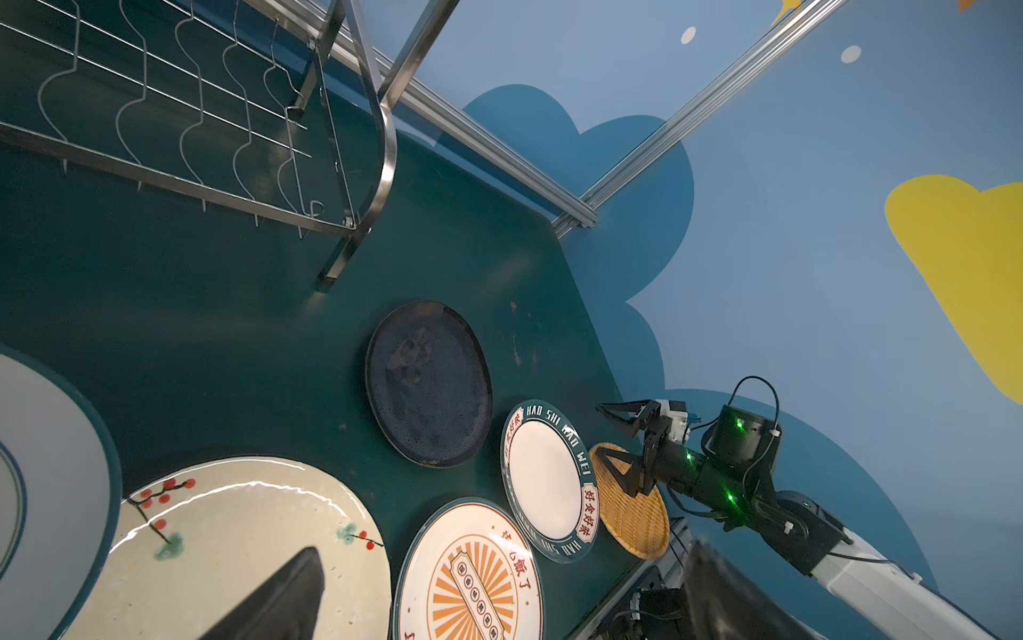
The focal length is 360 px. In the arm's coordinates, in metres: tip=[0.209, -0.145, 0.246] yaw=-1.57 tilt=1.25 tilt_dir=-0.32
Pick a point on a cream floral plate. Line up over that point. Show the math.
Cream floral plate: at (221, 521)
Going straight down, the gripper lands at: (245, 615)
Error right in the image ~ -0.033 m
Error up in the image ~ 0.045 m
Image right, in the arm's axes = (cos(yaw), sin(yaw)) = (cos(-1.57), sin(-1.57)) = (0.001, -1.000)
Image up, in the arm's axes = (-sin(yaw), cos(yaw)) = (1.000, 0.001)
Move = error right * image right + error up * image up = -0.033 * (0.001, -1.000) + 0.045 * (1.000, 0.001) = (0.045, 0.033) m
Goal = tip + move = (0.209, -0.145) + (0.045, 0.033) = (0.254, -0.112) m
Length of the move = sqrt(0.045**2 + 0.033**2) = 0.056 m
Lined up to begin with (within 0.02 m)? 0.056 >= 0.02, so no
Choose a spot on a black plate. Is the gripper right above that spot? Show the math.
Black plate: at (428, 376)
Going straight down, the gripper lands at: (245, 615)
Error right in the image ~ 0.100 m
Error up in the image ~ 0.208 m
Image right, in the arm's axes = (cos(yaw), sin(yaw)) = (cos(-1.57), sin(-1.57)) = (0.001, -1.000)
Image up, in the arm's axes = (-sin(yaw), cos(yaw)) = (1.000, 0.001)
Move = error right * image right + error up * image up = 0.100 * (0.001, -1.000) + 0.208 * (1.000, 0.001) = (0.208, -0.100) m
Goal = tip + move = (0.209, -0.145) + (0.208, -0.100) = (0.417, -0.245) m
Length of the move = sqrt(0.208**2 + (-0.100)**2) = 0.231 m
Lined up (within 0.02 m)? 0.231 >= 0.02, so no
